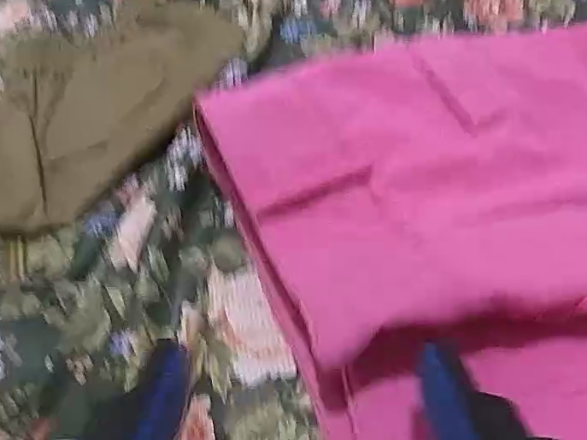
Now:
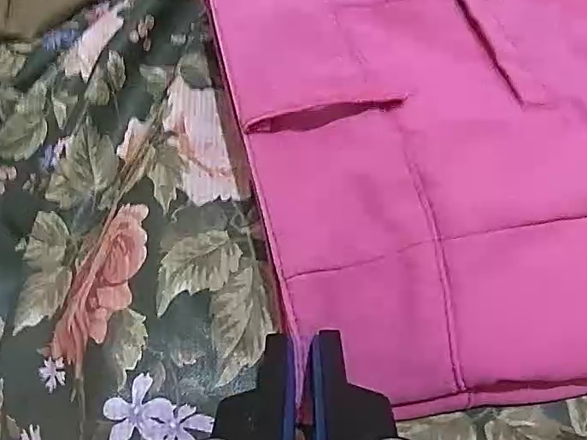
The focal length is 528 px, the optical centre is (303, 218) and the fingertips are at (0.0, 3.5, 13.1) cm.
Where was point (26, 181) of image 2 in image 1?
[102, 369]
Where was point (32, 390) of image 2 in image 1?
out of view
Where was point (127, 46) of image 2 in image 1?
[163, 239]
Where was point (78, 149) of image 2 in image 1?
[142, 342]
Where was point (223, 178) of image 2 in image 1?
[268, 356]
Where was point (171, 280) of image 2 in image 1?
out of view
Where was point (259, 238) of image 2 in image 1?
[309, 410]
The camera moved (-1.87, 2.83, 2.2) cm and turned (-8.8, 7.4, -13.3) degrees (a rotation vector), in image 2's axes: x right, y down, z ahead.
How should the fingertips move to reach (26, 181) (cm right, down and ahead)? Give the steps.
In image 1: (102, 369)
Lens distortion: too large to triangulate
Estimated depth: about 23.2 cm
Right of the camera: about -13.5 cm
Down from the camera: about -1.8 cm
From the fingertips = (right, down, depth) - fingertips = (-13.5, -1.8, 23.2) - (0.0, 3.5, 13.1) = (-13.5, -5.3, 10.1) cm
Is that point where the fingertips would close? no
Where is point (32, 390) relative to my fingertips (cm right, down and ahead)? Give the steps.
In image 1: out of view, so can't triangulate
Estimated depth: about 15.6 cm
Right of the camera: about -9.3 cm
Down from the camera: about 5.9 cm
From the fingertips = (right, down, depth) - fingertips = (-9.3, 5.9, 15.6) - (0.0, 3.5, 13.1) = (-9.3, 2.4, 2.5) cm
Is that point where the fingertips would close? no
